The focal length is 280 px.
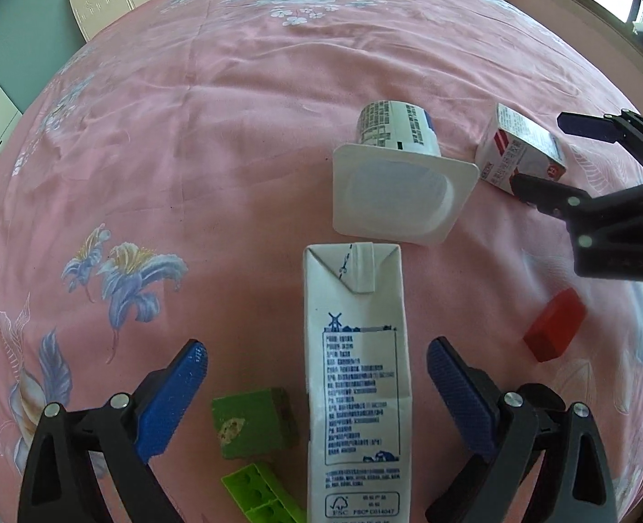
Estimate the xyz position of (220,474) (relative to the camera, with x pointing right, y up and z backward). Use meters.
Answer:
(-0.054, -0.114, -0.109)

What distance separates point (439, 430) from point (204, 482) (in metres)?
0.129

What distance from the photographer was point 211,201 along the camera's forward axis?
0.555 ft

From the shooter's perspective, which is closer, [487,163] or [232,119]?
[487,163]

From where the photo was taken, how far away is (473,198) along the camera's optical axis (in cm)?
15.7

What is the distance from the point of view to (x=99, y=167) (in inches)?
7.94

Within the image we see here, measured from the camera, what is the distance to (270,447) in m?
0.095

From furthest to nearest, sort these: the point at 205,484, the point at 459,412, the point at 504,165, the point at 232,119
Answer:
the point at 232,119 > the point at 504,165 > the point at 205,484 > the point at 459,412

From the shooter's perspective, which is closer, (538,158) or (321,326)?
(321,326)

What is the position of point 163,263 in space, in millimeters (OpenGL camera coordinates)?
(-97, -1, -152)

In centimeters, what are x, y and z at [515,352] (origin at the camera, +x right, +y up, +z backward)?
(10.8, -5.0, -12.0)

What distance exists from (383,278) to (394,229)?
0.174 feet

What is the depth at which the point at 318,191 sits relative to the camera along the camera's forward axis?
0.166m

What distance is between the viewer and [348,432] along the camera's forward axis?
3.17 inches

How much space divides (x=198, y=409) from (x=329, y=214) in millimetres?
132

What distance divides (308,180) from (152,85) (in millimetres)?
291

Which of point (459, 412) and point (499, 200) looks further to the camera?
point (499, 200)

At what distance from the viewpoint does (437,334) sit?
132 mm

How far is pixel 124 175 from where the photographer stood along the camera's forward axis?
191 millimetres

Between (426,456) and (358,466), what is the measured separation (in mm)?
59

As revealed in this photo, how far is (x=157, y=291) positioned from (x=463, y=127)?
0.813 feet

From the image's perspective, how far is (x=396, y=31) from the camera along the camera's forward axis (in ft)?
0.813

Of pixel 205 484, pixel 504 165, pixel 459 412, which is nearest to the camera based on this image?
pixel 459 412
